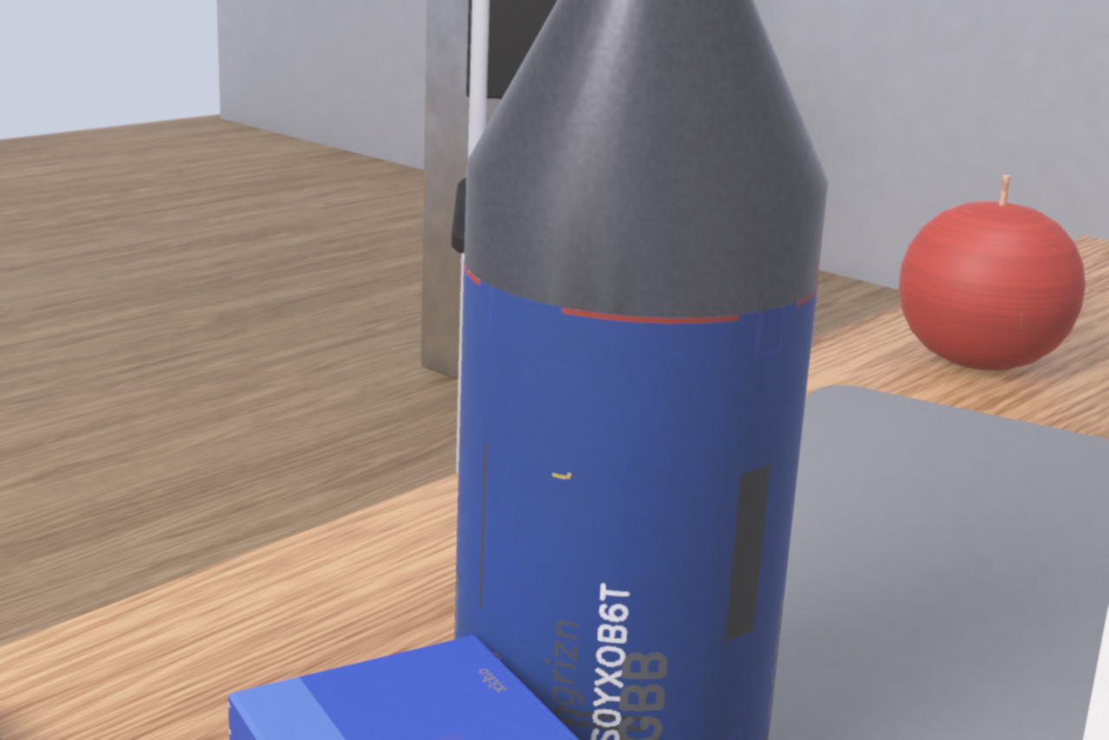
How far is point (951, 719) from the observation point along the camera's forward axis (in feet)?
1.01

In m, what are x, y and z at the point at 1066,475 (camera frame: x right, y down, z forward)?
(0.151, 0.031, 0.437)

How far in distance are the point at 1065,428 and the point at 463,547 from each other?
0.918ft

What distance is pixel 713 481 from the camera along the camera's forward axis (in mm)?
238

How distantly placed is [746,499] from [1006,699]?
0.11 meters

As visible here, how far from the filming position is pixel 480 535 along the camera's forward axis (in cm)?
25.4

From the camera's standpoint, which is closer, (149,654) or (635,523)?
(635,523)

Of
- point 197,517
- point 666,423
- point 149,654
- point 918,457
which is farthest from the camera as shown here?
point 197,517

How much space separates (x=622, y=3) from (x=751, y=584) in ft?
0.32

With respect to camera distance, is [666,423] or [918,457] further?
[918,457]

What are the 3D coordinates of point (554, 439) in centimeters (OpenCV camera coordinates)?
(0.0, 1.1, 23.7)

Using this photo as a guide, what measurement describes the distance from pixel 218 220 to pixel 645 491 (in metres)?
3.91

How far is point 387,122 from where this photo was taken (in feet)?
15.84

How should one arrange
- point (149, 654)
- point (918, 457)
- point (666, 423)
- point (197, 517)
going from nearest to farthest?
point (666, 423)
point (149, 654)
point (918, 457)
point (197, 517)

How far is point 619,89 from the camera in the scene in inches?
8.83

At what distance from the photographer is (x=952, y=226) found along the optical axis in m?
0.51

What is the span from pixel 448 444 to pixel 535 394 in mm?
2353

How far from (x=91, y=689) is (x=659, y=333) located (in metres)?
0.15

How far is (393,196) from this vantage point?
14.366 ft

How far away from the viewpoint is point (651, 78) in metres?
0.22

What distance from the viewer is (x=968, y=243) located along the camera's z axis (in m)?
0.50

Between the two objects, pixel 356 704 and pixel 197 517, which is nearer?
pixel 356 704

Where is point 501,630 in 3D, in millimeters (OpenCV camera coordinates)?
(-9, 45, 254)
